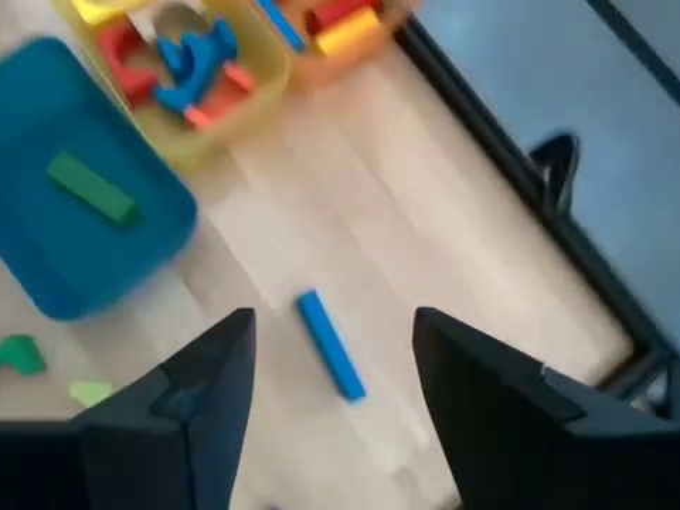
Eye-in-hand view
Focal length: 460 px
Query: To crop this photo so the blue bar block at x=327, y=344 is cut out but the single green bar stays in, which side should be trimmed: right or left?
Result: right
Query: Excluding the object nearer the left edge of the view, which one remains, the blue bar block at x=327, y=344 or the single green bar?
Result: the blue bar block
